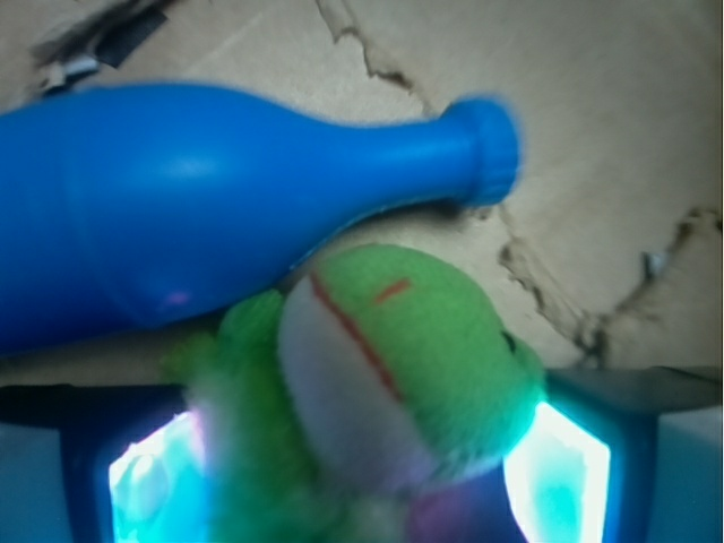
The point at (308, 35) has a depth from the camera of 2.7 inches.
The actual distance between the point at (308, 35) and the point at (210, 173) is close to 1.7 inches.
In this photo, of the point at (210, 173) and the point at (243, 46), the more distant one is the point at (243, 46).
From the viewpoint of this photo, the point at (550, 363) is 2.7 inches away.
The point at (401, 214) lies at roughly 2.7 inches from the camera.
